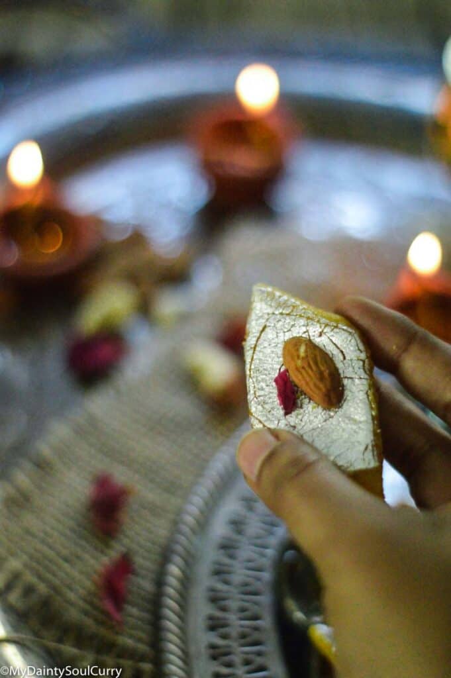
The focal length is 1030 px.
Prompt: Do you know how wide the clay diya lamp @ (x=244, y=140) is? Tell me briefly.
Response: The clay diya lamp @ (x=244, y=140) has a width of 2.2 inches.

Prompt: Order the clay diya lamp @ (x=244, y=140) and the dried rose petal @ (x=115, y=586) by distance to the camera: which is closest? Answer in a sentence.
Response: Looking at the clay diya lamp @ (x=244, y=140) and the dried rose petal @ (x=115, y=586), the camera sits closer to the dried rose petal.

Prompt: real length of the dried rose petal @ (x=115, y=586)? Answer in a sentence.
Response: The maximum extent of the dried rose petal @ (x=115, y=586) is roughly 1.0 inches.

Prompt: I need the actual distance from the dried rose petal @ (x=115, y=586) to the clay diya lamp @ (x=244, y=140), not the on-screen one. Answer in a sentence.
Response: Measured point to point, the dried rose petal @ (x=115, y=586) and the clay diya lamp @ (x=244, y=140) are 11.9 inches apart.

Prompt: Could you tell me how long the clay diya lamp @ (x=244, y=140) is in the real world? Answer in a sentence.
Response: Measured end to end, the clay diya lamp @ (x=244, y=140) is approximately 3.5 inches.

